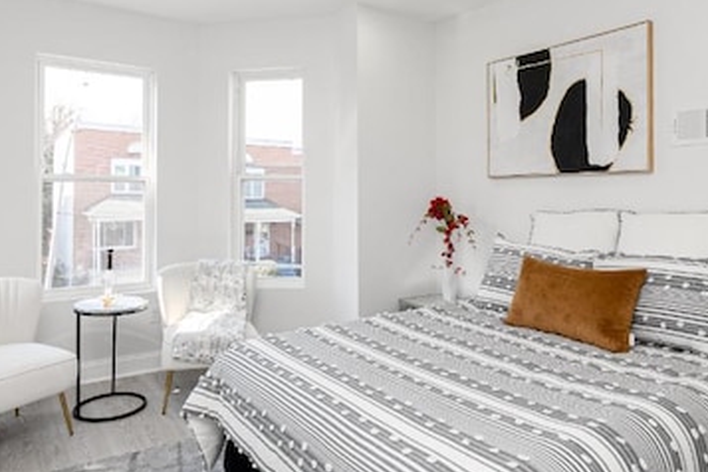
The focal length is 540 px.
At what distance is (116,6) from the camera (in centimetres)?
376

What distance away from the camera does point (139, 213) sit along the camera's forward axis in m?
4.12

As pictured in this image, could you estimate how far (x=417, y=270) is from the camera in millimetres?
4128

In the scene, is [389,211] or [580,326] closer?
[580,326]

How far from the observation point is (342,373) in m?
1.98

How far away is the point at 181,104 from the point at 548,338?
3.16 metres

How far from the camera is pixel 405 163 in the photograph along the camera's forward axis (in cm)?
401

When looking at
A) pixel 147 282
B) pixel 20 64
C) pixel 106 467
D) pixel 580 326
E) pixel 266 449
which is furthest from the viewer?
pixel 147 282

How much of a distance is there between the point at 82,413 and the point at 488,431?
280 cm

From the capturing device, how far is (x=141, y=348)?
4.11m

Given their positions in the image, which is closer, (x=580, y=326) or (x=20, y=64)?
(x=580, y=326)

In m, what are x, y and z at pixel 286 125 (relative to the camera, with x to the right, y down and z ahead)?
(-0.53, -0.88, 4.22)

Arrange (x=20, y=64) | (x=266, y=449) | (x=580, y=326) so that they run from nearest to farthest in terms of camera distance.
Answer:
(x=266, y=449) < (x=580, y=326) < (x=20, y=64)

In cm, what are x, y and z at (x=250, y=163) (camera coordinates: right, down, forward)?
(-82, -58, 425)

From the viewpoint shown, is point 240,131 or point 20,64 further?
point 240,131

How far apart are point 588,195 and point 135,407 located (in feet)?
10.0

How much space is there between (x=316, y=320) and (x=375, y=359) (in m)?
2.09

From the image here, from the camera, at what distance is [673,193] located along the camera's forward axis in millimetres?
2822

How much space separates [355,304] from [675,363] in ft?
7.00

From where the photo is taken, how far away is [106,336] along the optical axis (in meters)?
3.97

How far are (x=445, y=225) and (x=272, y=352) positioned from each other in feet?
6.98

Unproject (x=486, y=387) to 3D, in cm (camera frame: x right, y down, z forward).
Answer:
(43, 49, 185)

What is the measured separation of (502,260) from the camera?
2.99m
